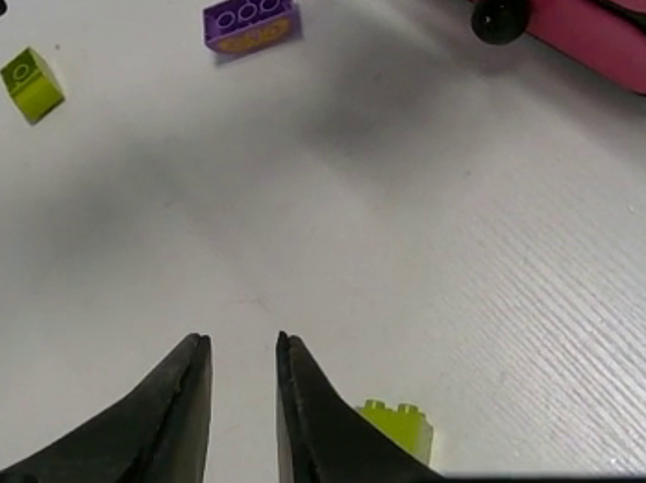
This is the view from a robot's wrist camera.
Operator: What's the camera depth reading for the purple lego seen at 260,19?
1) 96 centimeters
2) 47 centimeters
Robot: 2
